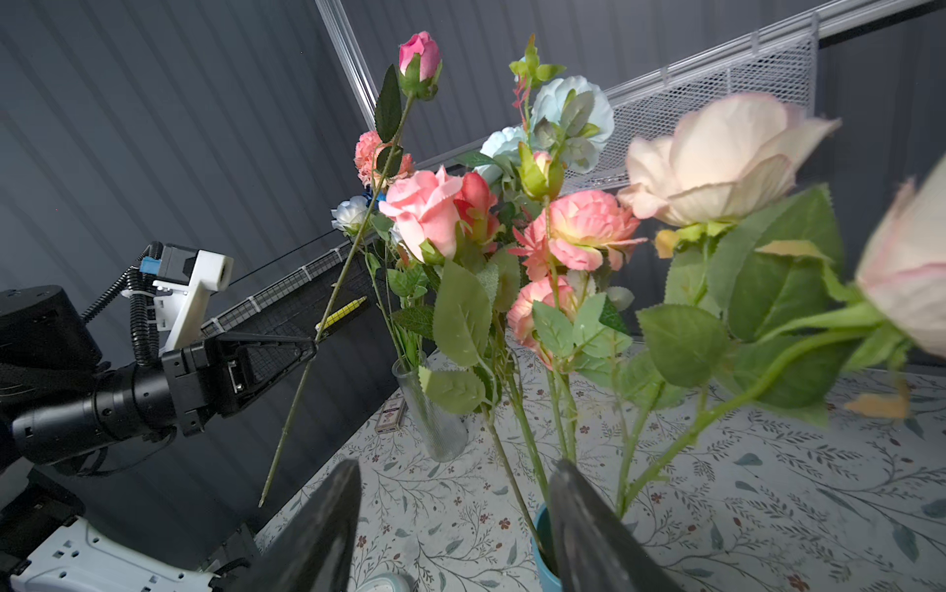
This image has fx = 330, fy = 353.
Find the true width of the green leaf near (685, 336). 33 mm
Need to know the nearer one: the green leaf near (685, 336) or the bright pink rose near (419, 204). the green leaf
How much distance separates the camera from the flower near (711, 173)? 150 mm
